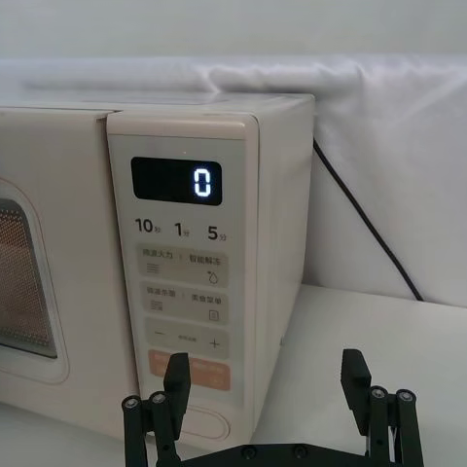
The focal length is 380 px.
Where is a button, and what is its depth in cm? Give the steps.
Pixel: (186, 338)
Opposite edges: (145, 329), (228, 346)
Size in the image = sqrt((228 - 145)^2 + (346 - 329)^2) = 85 px
Actual size: about 5.8 cm
Distance from the camera = focal length * actual size / size in the image = 380 * 5.8 / 85 = 25.9 cm
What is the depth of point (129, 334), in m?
0.262
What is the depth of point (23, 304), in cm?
28.7
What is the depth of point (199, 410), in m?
0.269
